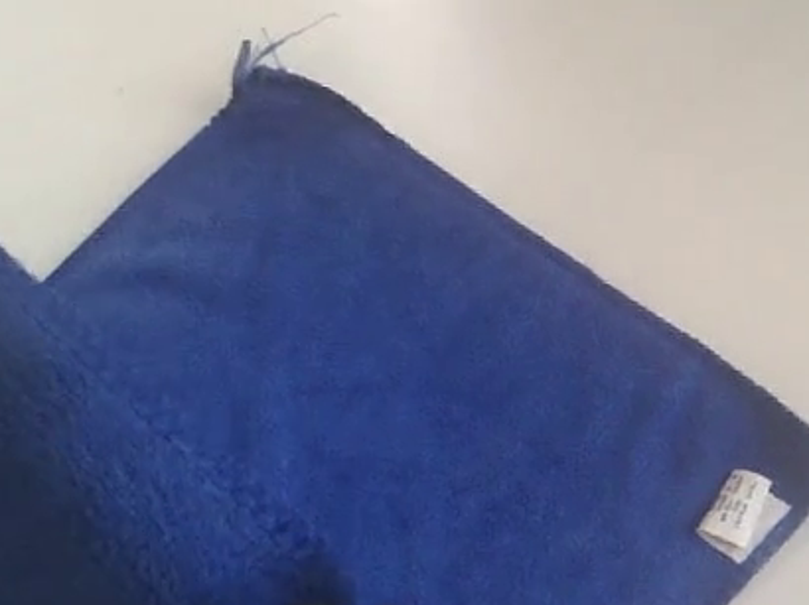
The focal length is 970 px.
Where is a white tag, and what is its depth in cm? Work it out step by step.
Pixel: (744, 513)
Opposite edges: (713, 547), (768, 482)
Apparent span = √((768 - 713)² + (547 - 482)²) = 85 px
Real span ≈ 2.9 cm
Depth = focal length × real span / apparent span = 970 × 2.9 / 85 = 33.1 cm
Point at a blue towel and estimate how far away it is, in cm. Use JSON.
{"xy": [310, 379], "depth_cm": 35.9}
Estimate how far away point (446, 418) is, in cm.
34.1
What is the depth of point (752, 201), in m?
0.366
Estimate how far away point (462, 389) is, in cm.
34.3
